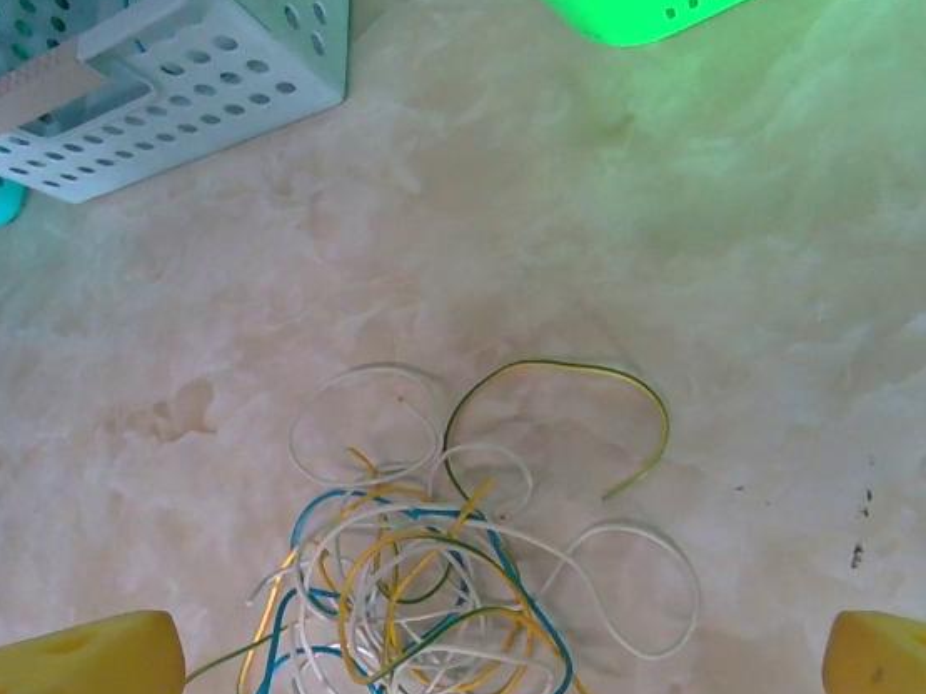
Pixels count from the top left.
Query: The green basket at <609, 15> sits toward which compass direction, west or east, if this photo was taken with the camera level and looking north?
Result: east
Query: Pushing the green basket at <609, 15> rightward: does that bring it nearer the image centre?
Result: no
